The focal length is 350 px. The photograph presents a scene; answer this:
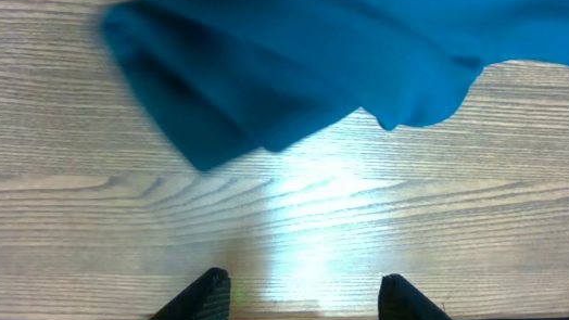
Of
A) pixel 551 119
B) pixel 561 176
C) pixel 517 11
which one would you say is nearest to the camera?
pixel 517 11

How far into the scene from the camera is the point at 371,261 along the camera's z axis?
0.361 m

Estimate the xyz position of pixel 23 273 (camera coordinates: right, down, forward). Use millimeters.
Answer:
(-261, 114, 367)

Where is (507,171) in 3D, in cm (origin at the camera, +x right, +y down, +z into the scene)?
(19.9, 1.1, 30.0)

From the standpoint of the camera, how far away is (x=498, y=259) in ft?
1.179

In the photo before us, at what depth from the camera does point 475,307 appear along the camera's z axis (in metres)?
0.403

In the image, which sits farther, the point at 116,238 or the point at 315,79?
the point at 116,238

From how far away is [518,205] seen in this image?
0.321m

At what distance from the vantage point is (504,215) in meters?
0.327

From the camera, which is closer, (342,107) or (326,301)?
(342,107)

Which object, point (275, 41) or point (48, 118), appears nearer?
point (275, 41)

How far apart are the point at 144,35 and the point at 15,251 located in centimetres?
25.9

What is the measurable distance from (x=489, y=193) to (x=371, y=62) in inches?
6.84

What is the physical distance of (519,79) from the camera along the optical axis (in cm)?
25.6

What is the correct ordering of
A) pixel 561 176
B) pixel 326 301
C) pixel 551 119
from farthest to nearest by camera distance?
pixel 326 301 → pixel 561 176 → pixel 551 119

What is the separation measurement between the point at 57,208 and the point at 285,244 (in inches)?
8.15

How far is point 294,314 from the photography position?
1.326ft

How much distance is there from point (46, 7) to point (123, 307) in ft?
1.008

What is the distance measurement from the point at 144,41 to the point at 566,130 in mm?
337

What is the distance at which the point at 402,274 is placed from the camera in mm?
371

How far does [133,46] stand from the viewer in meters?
0.247

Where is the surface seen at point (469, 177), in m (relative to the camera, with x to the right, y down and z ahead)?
(0.165, 0.015, 0.304)

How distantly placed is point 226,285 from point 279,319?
0.348 m
